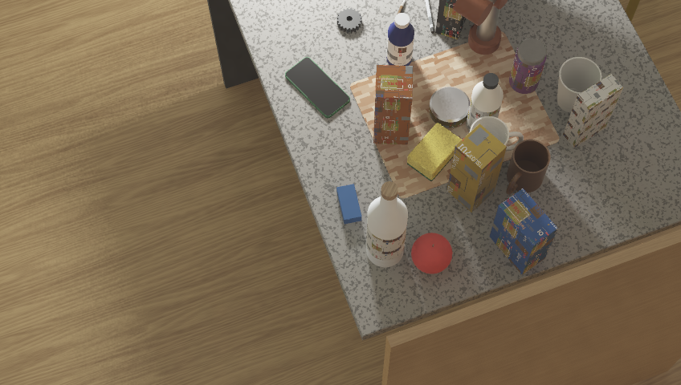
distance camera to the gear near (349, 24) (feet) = 8
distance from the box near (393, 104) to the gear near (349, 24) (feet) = 1
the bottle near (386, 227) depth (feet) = 7
